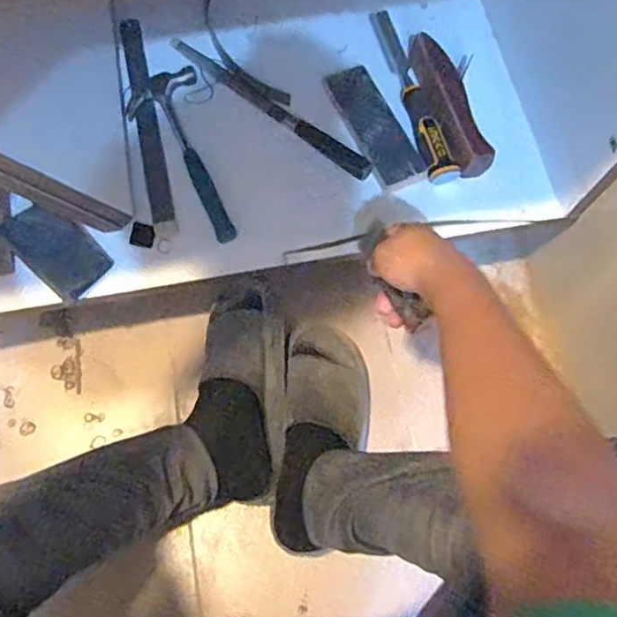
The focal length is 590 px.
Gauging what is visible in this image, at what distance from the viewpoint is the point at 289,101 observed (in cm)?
75.6

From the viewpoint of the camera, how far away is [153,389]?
0.811 meters

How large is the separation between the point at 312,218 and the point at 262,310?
0.134 metres

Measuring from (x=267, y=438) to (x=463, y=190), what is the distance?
15.37 inches

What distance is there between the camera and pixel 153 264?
695 millimetres

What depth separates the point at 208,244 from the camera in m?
0.700

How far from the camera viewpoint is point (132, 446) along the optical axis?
659 mm

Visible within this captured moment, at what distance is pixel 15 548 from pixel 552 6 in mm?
844

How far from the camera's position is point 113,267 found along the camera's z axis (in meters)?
0.687

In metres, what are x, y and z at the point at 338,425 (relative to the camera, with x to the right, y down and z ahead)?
(0.036, 0.144, 0.730)

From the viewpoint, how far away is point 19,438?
792mm

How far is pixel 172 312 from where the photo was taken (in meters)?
0.832

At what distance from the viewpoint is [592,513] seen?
0.302 metres

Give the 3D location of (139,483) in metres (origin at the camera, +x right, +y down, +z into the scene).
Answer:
(-0.183, 0.189, 0.641)

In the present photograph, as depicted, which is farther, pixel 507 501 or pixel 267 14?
pixel 267 14

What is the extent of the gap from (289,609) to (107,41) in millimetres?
755

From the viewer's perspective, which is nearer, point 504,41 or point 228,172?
point 228,172

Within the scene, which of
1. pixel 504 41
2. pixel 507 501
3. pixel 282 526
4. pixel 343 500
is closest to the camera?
pixel 507 501

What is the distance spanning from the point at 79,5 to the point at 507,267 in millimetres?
675

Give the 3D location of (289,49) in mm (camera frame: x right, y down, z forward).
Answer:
(-26, -352, 790)

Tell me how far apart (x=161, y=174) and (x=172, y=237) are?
0.276 feet

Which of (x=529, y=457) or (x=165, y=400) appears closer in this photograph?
(x=529, y=457)

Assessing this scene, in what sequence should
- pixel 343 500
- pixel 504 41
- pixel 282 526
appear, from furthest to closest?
pixel 504 41
pixel 282 526
pixel 343 500
